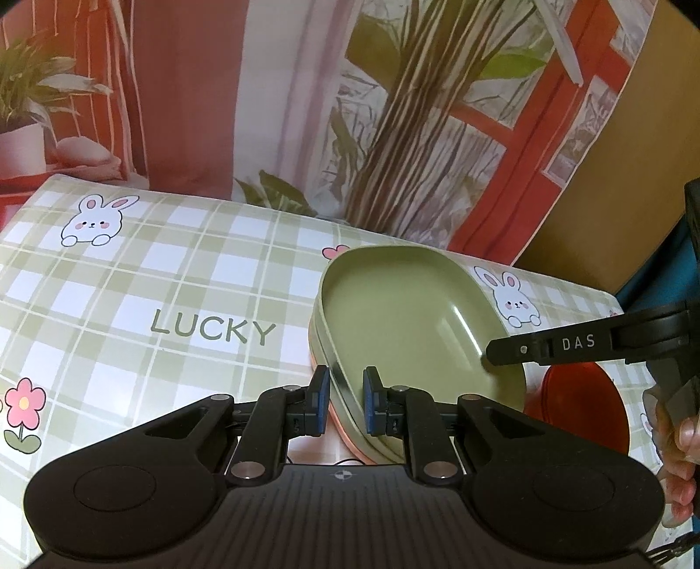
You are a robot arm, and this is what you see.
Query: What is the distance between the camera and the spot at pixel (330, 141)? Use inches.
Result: 12 in
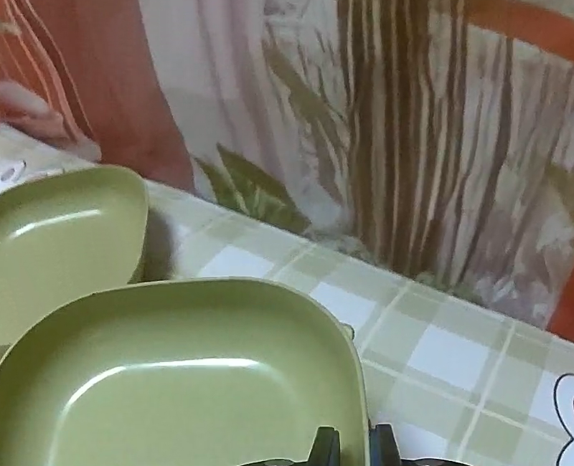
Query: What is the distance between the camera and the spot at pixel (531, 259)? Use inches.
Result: 11 in
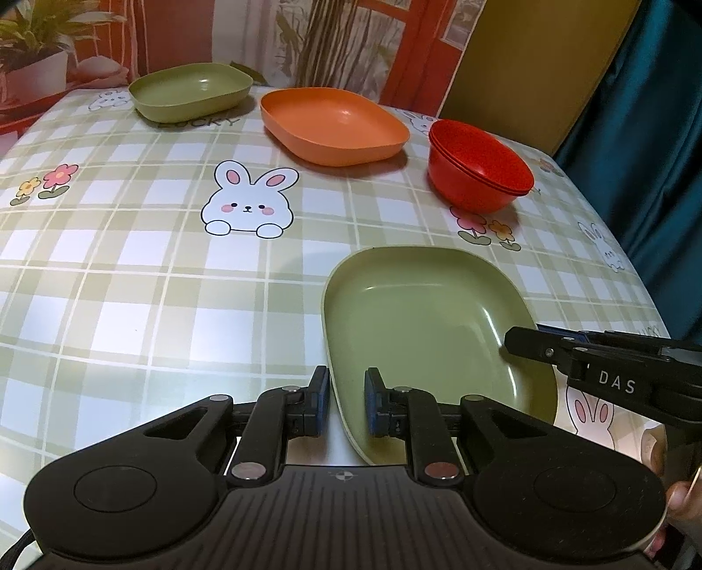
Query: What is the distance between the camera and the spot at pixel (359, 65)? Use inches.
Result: 16 in
